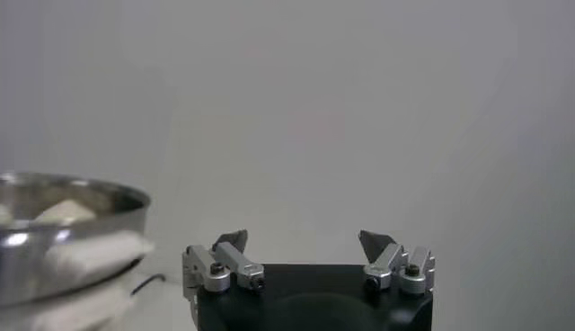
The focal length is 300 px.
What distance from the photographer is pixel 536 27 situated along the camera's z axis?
485 millimetres

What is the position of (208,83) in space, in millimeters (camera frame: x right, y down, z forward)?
(-172, -175, 618)

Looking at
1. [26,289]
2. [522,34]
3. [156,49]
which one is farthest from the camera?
[156,49]

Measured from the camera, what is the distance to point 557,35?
47.9 centimetres

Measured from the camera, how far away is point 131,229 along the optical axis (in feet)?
1.117

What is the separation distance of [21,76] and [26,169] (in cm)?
23.5

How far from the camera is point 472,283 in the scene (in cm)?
51.6

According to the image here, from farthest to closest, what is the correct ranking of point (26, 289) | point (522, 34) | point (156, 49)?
point (156, 49) → point (522, 34) → point (26, 289)

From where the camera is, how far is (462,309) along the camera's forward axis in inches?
20.49

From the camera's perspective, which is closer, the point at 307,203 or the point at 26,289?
the point at 26,289

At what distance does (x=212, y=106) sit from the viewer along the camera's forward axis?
0.616 metres

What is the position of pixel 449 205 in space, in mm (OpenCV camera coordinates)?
(283, 69, 521)

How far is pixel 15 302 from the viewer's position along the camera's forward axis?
0.250 metres

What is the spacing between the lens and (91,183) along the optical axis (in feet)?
1.517

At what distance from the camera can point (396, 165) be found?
53.8 centimetres

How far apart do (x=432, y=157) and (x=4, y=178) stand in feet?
2.248

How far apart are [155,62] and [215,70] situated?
0.483 ft

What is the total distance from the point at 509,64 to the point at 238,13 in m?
0.514

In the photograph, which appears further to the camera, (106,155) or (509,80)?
(106,155)

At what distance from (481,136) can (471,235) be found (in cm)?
17.4

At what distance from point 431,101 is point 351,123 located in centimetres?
14.5

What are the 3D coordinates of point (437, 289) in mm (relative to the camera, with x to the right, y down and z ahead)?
(266, 221, 528)

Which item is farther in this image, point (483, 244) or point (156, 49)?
point (156, 49)
